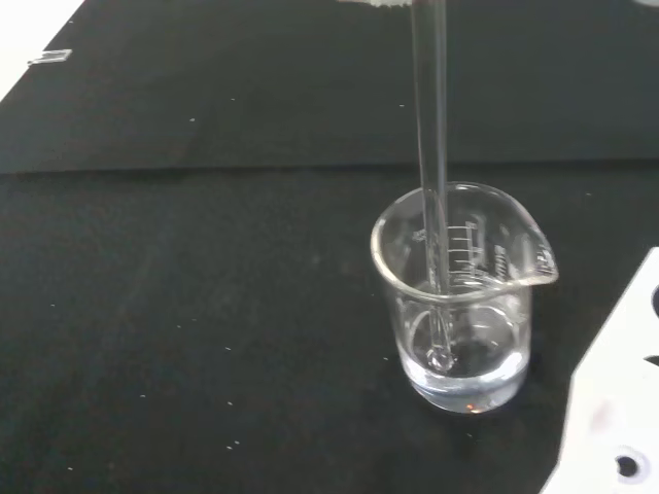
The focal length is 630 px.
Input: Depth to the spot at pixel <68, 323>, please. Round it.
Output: Somewhere near 41 cm.
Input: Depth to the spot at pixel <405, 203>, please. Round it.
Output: Somewhere near 28 cm.
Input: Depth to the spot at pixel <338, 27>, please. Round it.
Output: Somewhere near 59 cm.
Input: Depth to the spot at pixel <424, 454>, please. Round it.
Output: Somewhere near 30 cm.
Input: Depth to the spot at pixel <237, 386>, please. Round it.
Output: Somewhere near 35 cm.
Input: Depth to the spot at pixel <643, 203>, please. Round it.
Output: Somewhere near 38 cm.
